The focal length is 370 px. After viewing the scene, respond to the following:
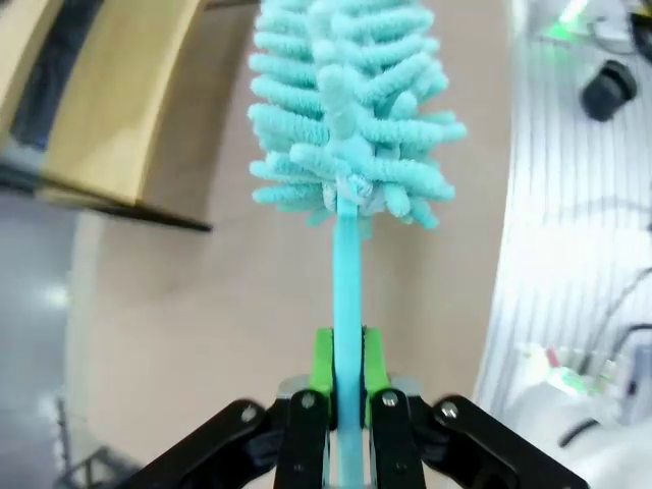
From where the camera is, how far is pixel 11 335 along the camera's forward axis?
976 millimetres

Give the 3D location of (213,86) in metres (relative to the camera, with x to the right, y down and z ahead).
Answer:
(-0.176, -0.256, 0.521)

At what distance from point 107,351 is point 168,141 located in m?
0.358

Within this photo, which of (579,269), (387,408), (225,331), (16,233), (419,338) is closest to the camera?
(387,408)

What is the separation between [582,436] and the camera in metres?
0.320

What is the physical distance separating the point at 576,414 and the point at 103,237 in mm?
764

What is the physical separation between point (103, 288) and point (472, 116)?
0.615 metres

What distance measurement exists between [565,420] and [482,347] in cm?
16.6

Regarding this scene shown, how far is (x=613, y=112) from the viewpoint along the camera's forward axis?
49.6 cm

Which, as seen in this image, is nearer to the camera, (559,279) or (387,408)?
(387,408)

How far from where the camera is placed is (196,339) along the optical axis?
19.36 inches

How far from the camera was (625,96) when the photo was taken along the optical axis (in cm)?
45.0

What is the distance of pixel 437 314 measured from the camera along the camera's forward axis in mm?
433

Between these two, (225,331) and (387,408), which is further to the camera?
(225,331)

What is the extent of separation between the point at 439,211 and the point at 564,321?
12.39 inches

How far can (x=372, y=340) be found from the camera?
5.07 inches

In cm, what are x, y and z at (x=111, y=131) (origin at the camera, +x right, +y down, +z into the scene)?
(-24.4, -13.4, 35.7)

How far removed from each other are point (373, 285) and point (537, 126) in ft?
1.387

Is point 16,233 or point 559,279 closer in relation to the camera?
point 559,279

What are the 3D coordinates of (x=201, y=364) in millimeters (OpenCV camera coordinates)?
(-177, 162, 487)

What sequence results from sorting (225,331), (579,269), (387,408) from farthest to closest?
(579,269), (225,331), (387,408)

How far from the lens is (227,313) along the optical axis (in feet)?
1.593

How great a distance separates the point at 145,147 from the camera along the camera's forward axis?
1.125 ft
